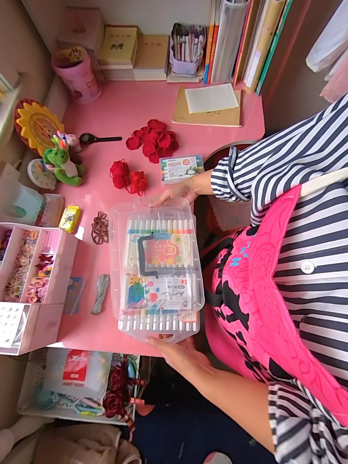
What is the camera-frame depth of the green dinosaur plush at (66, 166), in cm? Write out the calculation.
Edges: (46, 149), (81, 185)
True span parallel to the image plane ≈ 16.1 cm
Span in the image = √((81 − 46)² + (185 − 149)²) = 50 px
Focal length ≈ 200 px
Depth = focal length × true span ÷ span in the image = 200 × 16.1 ÷ 50 = 64.4 cm
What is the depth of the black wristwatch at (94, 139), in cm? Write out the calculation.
Edges: (80, 135), (121, 140)
True span parallel to the image plane ≈ 15.8 cm
Span in the image = √((121 − 80)² + (140 − 135)²) = 41 px
Depth = focal length × true span ÷ span in the image = 200 × 15.8 ÷ 41 = 77.1 cm
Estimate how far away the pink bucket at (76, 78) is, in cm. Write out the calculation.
Edges: (67, 48), (85, 103)
True span parallel to the image plane ≈ 23.7 cm
Span in the image = √((85 − 67)² + (103 − 48)²) = 58 px
Depth = focal length × true span ÷ span in the image = 200 × 23.7 ÷ 58 = 81.7 cm
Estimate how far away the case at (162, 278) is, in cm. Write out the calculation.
Edges: (140, 197), (145, 339)
True span parallel to the image plane ≈ 34.6 cm
Span in the image = √((145 − 140)² + (339 − 197)²) = 142 px
Depth = focal length × true span ÷ span in the image = 200 × 34.6 ÷ 142 = 48.7 cm
